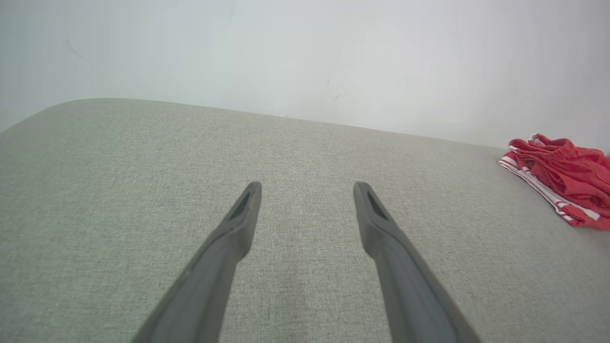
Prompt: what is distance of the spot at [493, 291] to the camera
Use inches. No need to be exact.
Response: 7 inches

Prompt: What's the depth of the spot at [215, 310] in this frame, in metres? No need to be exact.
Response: 0.06 metres

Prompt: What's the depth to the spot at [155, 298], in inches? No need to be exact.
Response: 5 inches

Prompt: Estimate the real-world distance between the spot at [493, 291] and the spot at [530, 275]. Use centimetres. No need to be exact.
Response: 6 centimetres

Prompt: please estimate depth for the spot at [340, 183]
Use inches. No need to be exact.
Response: 10 inches

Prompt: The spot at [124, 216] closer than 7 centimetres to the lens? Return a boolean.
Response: false

